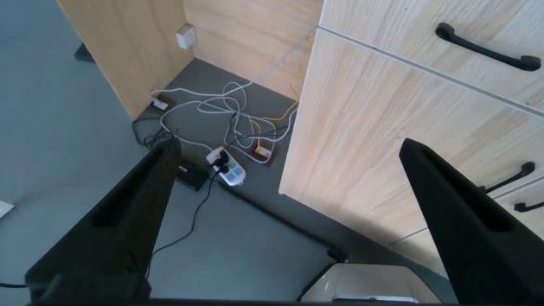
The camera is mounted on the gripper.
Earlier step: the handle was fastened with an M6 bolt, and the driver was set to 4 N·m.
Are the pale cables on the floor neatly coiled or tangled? Tangled
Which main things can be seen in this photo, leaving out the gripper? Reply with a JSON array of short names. ["wooden cabinet", "black handles", "tangled cables", "power strip", "grey floor"]
What's the distance from my viewpoint to the spot at pixel 233,101 in m? Reply in plain English. The range from the camera to the spot at pixel 233,101 is 1.24 m.
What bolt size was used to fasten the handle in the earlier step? The handle was fastened with an M6 bolt.
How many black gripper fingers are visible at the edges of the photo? Two
